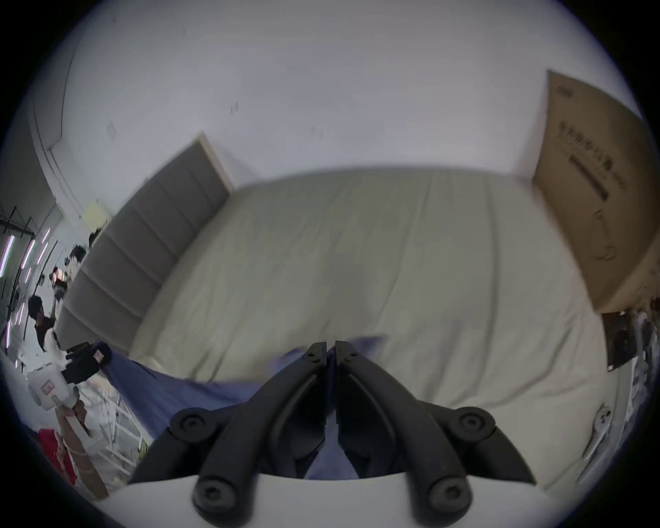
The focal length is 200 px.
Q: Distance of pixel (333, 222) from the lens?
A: 54.5 centimeters
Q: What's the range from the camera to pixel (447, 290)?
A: 33.8 centimeters
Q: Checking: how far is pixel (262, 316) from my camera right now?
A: 41.4 centimeters
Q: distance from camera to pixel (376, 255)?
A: 43.6 centimeters
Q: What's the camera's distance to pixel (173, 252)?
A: 67.9 centimeters
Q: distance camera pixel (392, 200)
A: 54.1 centimeters
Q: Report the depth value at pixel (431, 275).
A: 36.8 centimeters
